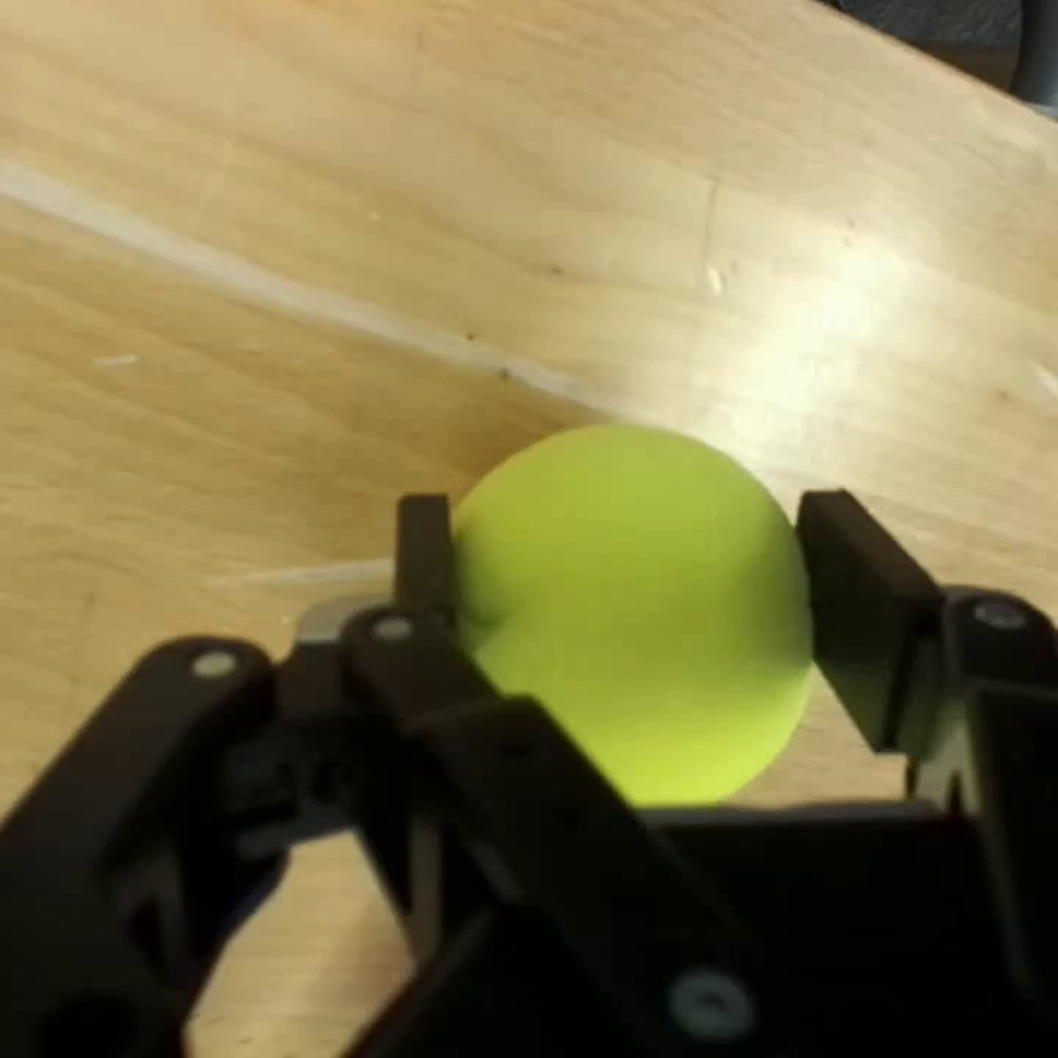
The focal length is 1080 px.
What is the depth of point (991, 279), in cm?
19.7
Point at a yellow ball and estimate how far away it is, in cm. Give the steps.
Pixel: (629, 560)
Opposite edges: (497, 469), (794, 727)
Span in the image = √((794 − 497)² + (727 − 469)²) = 393 px
Physical span ≈ 5.7 cm
Distance from the camera = focal length × physical span / span in the image = 1080 × 5.7 / 393 = 15.7 cm
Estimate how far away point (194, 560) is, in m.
0.177
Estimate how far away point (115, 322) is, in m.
0.167
